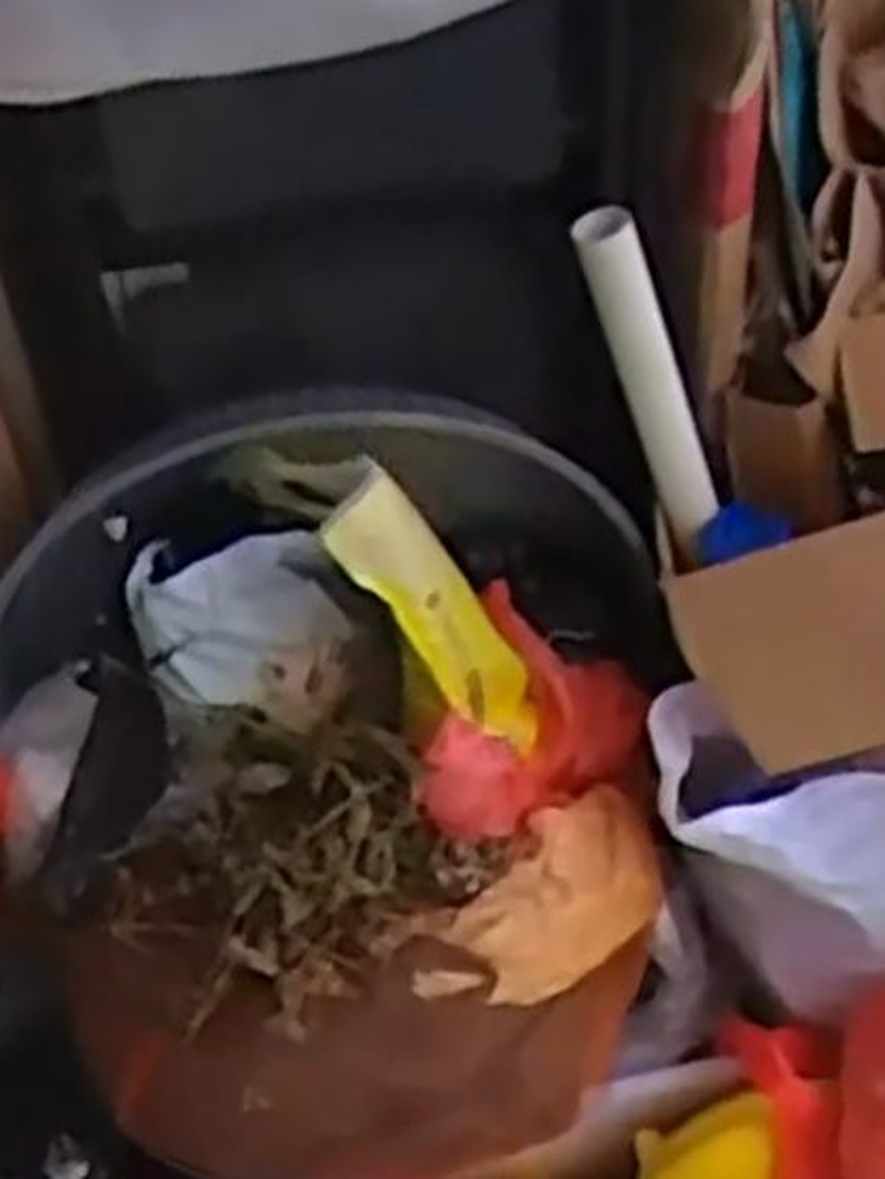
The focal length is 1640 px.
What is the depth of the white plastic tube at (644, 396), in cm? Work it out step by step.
Endpoints: (588, 211), (697, 542)
Real span ≈ 23.9 cm
Span in pixels = √((697 - 588)² + (542 - 211)²) = 348 px
Distance from the camera = focal length · real span / span in pixels = 1640 · 23.9 / 348 = 112.6 cm
